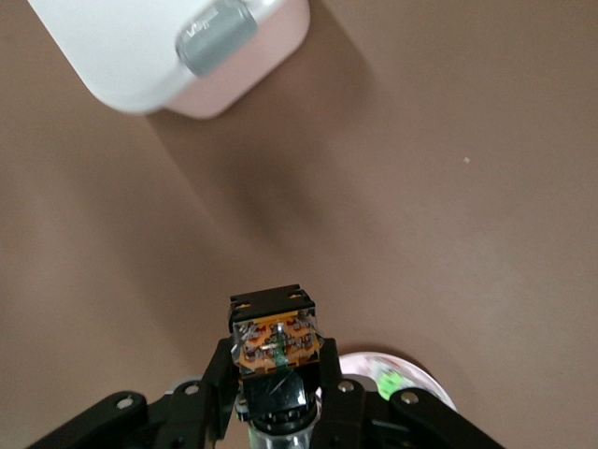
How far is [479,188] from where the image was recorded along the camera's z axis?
0.39 meters

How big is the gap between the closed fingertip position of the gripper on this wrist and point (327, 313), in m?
0.27

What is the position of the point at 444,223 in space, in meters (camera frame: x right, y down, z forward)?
(0.158, -0.003, 0.399)

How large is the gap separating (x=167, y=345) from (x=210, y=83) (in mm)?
335

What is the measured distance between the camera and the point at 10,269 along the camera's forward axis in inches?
20.90

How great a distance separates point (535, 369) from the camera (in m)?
0.38

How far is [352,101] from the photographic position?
41.6 cm

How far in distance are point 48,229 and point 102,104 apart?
0.643 ft

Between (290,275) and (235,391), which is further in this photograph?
(290,275)

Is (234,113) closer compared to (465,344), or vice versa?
(465,344)

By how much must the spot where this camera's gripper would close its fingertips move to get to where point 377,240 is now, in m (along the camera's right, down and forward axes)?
(0.098, -0.043, 0.252)

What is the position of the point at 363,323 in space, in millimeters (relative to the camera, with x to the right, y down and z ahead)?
(72, 113, 421)

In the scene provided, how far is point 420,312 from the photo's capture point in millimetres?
407

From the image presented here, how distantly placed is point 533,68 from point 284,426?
0.42m

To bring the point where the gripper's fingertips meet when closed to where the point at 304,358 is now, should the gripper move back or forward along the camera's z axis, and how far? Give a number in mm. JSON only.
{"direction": "back", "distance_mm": 21}

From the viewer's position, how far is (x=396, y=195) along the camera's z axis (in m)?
0.41

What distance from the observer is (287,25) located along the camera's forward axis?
35.6 centimetres

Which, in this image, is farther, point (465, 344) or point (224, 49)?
point (465, 344)

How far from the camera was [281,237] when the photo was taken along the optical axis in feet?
1.44

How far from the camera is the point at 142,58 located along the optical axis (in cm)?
30.1

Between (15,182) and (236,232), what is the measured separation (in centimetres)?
35.3

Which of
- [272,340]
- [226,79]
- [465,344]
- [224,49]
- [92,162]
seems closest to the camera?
[272,340]

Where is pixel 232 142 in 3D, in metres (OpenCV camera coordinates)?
(-0.086, -0.104, 0.450)

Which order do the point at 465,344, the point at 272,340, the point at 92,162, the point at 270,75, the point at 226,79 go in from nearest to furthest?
1. the point at 272,340
2. the point at 226,79
3. the point at 465,344
4. the point at 270,75
5. the point at 92,162

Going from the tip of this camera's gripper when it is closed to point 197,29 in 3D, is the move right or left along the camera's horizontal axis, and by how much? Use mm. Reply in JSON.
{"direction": "left", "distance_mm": 72}

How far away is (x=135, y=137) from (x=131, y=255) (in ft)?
0.52

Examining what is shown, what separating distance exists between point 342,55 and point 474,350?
36.4cm
